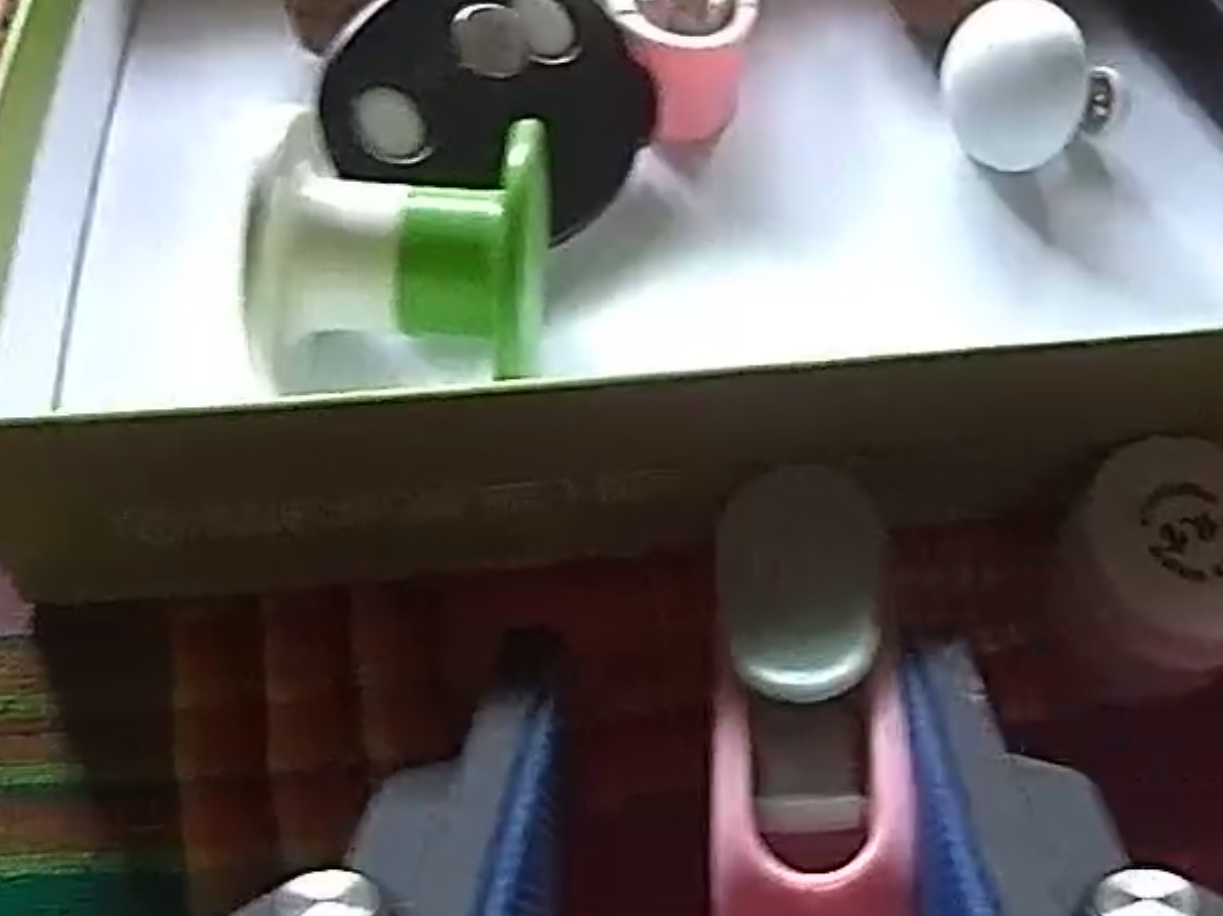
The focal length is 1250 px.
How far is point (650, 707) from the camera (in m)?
0.129
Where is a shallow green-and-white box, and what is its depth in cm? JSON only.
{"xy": [370, 523], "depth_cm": 12.1}
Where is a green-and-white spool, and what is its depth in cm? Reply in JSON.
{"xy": [410, 271], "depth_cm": 13.0}
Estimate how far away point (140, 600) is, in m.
0.126
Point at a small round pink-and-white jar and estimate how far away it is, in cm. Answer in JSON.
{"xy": [1177, 563], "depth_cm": 12.7}
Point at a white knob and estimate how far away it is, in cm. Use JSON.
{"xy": [1016, 79], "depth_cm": 17.2}
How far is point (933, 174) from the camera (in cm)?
18.4
